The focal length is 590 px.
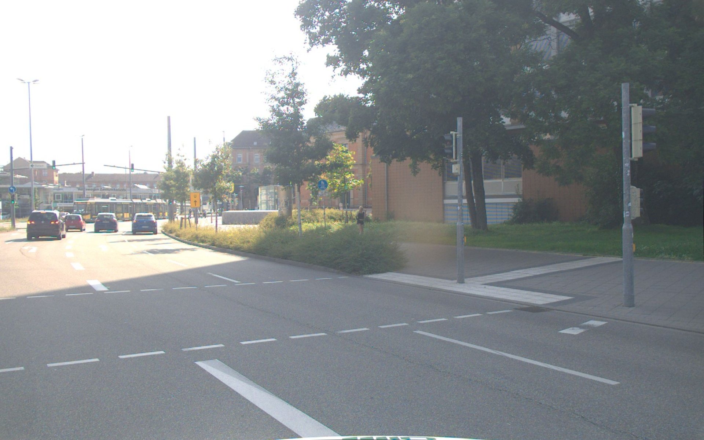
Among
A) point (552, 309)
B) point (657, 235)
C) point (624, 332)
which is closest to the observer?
point (624, 332)

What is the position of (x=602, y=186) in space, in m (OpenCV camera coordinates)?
(12.13, -1.42, 29.37)

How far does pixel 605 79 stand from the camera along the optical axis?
17.1m

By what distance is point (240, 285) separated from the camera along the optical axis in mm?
13348

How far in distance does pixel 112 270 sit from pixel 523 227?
18105 mm

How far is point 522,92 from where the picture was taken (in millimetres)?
18628

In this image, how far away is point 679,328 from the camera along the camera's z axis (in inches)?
318

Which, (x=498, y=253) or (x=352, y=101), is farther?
(x=352, y=101)

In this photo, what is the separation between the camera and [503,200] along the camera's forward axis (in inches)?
1439

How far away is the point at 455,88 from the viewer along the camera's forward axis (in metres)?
18.7

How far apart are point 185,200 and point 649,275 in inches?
1142

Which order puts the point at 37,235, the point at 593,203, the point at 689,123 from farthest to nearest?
1. the point at 37,235
2. the point at 593,203
3. the point at 689,123

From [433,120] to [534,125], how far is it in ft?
14.9

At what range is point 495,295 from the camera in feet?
37.0

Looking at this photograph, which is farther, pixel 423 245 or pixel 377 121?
pixel 377 121

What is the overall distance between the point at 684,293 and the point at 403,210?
31551 mm

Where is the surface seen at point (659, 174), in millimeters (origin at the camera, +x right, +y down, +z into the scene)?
(15374, -2029, 30183)

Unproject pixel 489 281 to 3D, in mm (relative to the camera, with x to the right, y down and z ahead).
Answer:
(2912, 1362, 13060)

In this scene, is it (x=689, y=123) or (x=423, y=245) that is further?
(x=423, y=245)

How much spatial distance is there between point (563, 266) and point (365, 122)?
11761mm

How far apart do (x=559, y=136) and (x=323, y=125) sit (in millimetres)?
7747

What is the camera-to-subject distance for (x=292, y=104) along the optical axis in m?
20.6

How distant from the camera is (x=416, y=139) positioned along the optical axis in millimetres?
27429
